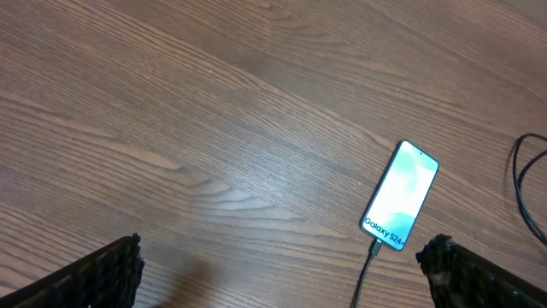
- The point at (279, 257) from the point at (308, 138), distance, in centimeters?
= 17.2
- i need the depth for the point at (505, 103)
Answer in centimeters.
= 50.2
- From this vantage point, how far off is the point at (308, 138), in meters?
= 0.411
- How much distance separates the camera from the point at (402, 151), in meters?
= 0.430
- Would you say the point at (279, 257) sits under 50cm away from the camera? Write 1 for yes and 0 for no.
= 1
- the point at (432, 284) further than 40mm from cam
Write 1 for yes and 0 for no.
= 1
